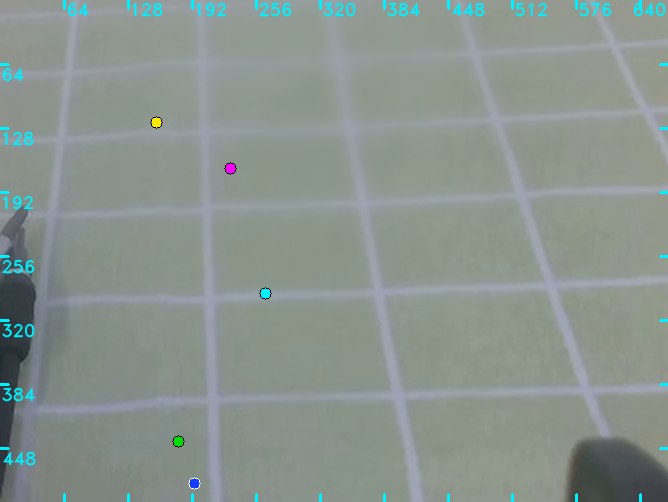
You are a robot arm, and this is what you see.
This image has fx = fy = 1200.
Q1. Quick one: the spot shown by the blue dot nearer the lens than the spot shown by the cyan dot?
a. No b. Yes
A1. b. Yes

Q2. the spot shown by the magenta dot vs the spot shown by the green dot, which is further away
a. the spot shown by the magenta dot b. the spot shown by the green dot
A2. a. the spot shown by the magenta dot

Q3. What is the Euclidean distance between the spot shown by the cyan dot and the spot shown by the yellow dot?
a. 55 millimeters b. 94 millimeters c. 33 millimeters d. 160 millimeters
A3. b. 94 millimeters

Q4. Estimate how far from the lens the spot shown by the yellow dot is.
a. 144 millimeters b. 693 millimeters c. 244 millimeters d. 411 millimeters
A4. d. 411 millimeters

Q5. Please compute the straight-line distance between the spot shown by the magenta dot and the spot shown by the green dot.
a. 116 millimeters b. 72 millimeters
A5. a. 116 millimeters

